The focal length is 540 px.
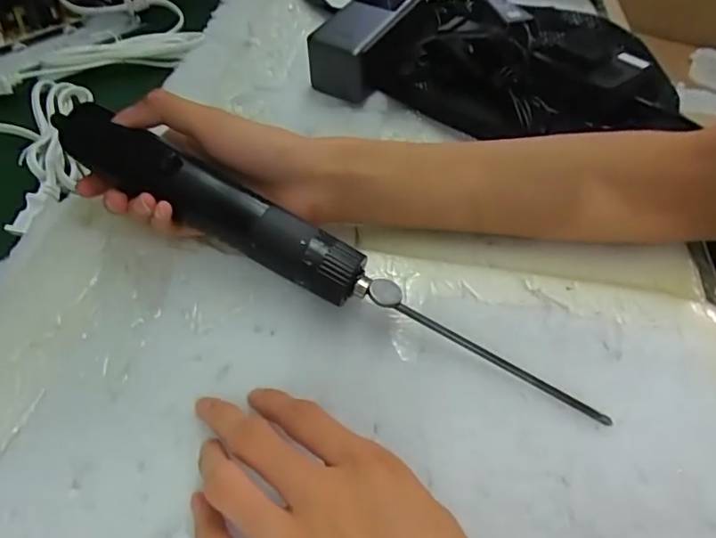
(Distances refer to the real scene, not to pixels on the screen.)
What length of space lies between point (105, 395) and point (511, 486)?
20.8cm

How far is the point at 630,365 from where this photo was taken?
0.307 metres

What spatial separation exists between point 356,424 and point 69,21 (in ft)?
1.791

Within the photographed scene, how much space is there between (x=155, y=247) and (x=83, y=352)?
76 millimetres

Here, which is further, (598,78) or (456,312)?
(598,78)

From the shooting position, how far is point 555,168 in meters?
0.350

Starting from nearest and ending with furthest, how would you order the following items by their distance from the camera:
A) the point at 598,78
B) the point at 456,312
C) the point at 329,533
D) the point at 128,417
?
the point at 329,533, the point at 128,417, the point at 456,312, the point at 598,78

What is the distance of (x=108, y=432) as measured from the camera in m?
0.265

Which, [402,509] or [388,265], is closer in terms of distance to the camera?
[402,509]

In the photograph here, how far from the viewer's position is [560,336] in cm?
31.3

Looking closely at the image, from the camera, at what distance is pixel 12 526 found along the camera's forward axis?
0.231m

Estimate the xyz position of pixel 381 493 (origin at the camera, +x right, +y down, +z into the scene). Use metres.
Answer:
(0.009, 0.083, 0.200)

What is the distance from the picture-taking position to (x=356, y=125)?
0.461 metres

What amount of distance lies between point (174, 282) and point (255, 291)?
48 millimetres

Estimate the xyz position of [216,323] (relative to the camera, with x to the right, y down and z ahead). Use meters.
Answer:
(-0.081, 0.031, 0.308)

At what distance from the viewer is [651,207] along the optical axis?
0.345 meters

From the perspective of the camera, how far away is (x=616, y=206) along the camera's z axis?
347 millimetres

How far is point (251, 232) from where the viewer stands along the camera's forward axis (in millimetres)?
303

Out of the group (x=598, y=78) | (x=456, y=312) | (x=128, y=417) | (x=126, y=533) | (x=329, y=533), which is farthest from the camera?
(x=598, y=78)

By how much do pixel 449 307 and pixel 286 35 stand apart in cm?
39.1

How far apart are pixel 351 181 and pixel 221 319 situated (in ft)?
0.374

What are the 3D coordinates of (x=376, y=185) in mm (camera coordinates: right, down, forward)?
(11, -52, 339)

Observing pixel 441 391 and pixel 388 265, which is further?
pixel 388 265
